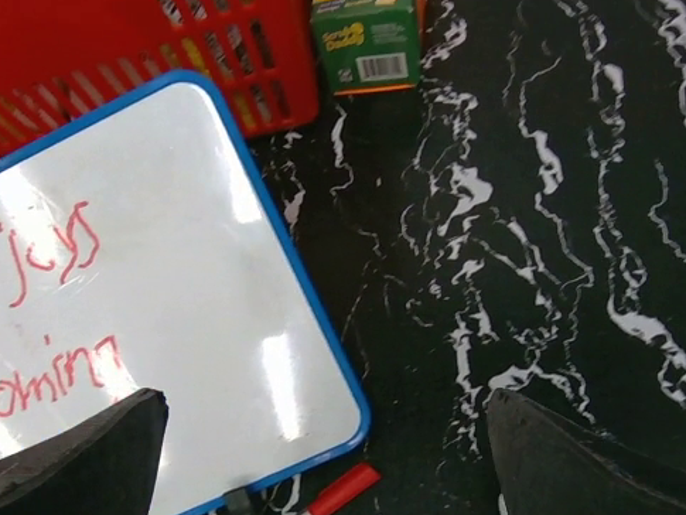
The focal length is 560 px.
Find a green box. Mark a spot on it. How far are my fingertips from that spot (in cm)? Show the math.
Where the fingertips would meet: pixel (328, 408), depth ≈ 14.9 cm
Green box: pixel (365, 31), depth ≈ 38.3 cm
Forward = object depth − fingertip depth = 38.3 − 14.9 = 23.4 cm
Right of the fingertips ≈ 2.3 cm
Down from the fingertips ≈ -23.1 cm
Distance = √(forward² + right² + down²) = √(23.4² + 2.3² + (-23.1)²) = 33.0 cm
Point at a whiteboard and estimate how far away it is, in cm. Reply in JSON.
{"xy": [118, 259], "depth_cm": 28.0}
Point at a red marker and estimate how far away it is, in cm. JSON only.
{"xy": [362, 477], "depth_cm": 30.9}
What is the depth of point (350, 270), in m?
0.375
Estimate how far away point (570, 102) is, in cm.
38.4
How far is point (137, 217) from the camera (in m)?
0.276
